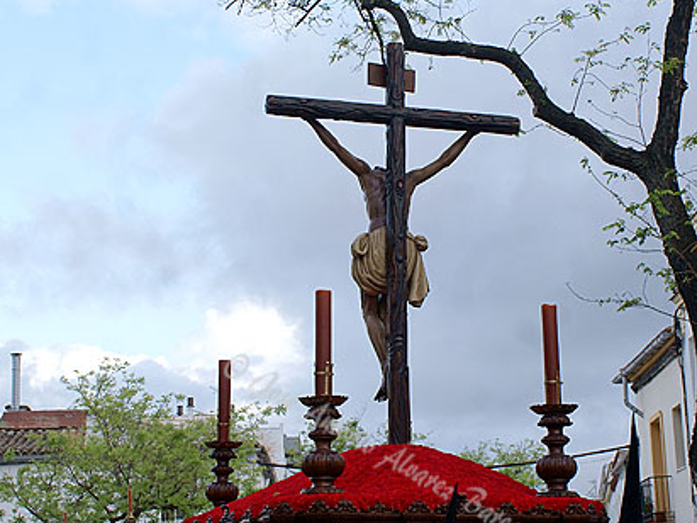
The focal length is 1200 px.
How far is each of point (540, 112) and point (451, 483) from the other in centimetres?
345

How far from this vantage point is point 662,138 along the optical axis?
23.1ft

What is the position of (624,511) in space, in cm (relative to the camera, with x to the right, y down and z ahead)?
(76, 69, 331)

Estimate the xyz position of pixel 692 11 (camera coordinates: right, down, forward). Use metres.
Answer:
(2.13, -1.55, 7.32)

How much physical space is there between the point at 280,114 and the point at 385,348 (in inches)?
54.0

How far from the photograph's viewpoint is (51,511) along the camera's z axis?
25131mm

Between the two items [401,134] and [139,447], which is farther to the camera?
[139,447]

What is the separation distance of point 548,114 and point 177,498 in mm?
18616

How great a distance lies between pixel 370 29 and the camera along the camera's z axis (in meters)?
8.48

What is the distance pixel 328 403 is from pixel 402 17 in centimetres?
429

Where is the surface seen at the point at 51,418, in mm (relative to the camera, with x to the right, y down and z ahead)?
(-9107, 4808, 37445)

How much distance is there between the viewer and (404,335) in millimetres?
5881

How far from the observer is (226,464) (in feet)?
20.5

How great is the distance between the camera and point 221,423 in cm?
602

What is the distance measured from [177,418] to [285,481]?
27666 millimetres

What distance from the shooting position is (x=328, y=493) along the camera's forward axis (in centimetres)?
433

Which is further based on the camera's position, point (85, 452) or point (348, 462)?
point (85, 452)

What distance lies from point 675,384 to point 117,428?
12.6m

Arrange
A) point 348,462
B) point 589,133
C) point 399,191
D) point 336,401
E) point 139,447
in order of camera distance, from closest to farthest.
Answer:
point 336,401, point 348,462, point 399,191, point 589,133, point 139,447

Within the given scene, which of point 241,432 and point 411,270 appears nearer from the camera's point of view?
point 411,270

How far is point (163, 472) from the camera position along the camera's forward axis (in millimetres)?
24816

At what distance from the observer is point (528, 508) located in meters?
4.52

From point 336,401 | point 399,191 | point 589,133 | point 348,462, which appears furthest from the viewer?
point 589,133
